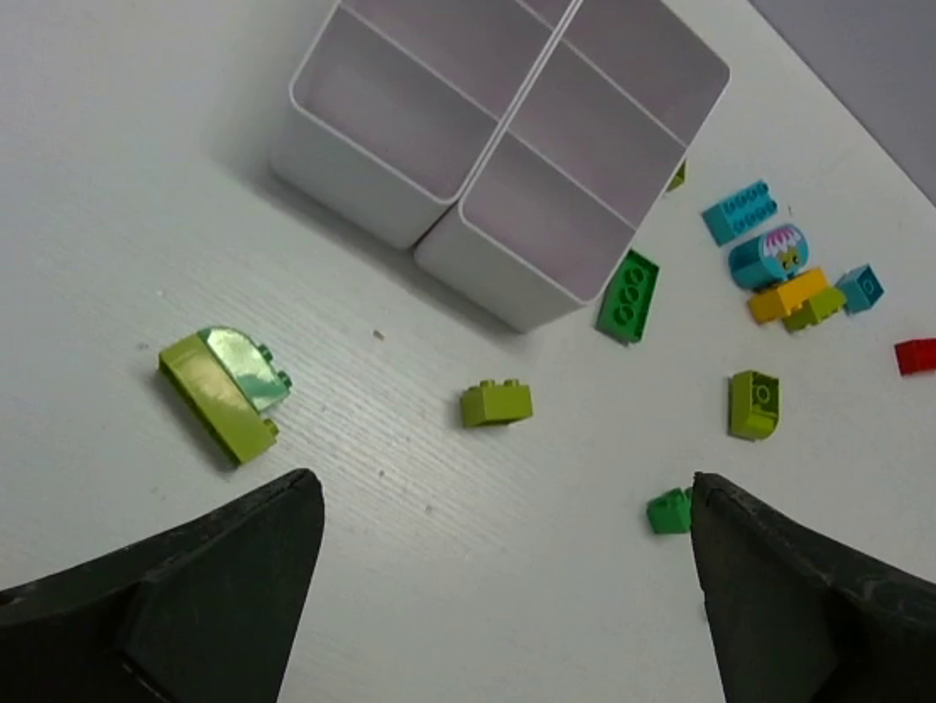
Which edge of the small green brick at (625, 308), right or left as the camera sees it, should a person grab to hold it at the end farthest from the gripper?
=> right
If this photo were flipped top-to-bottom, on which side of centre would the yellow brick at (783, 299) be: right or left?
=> right
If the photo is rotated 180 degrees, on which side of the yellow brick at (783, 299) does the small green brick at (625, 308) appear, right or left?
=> right
